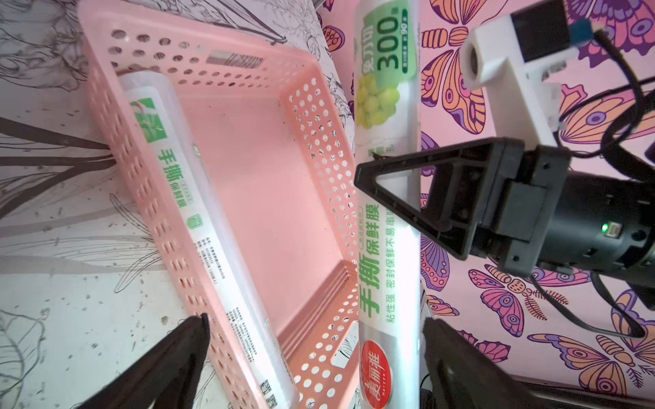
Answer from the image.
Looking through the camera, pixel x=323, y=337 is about 11.3 inches away.
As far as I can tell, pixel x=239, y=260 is 7.9 inches from the camera.
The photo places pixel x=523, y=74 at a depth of 5.4 inches.
